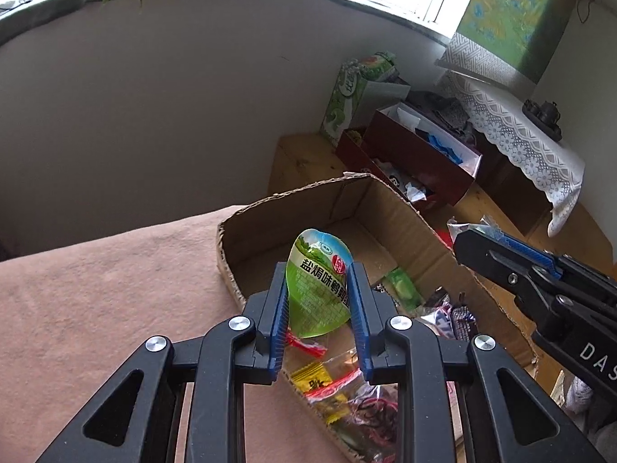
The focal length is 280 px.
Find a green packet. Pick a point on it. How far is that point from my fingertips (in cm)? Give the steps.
Where the fingertips would meet: pixel (319, 272), depth ~ 13.1 cm
Green packet: pixel (319, 260), depth ~ 11.2 cm
Ahead = object depth - fingertip depth = 11.2 - 13.1 = -1.9 cm
Right of the fingertips ~ 0.0 cm
Down from the fingertips ~ -1.0 cm
Total distance = sqrt(ahead**2 + right**2 + down**2) = sqrt((-1.9)**2 + 0.0**2 + (-1.0)**2) = 2.1 cm
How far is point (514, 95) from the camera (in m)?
1.415
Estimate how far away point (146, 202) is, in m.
0.700
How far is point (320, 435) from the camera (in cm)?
14.9
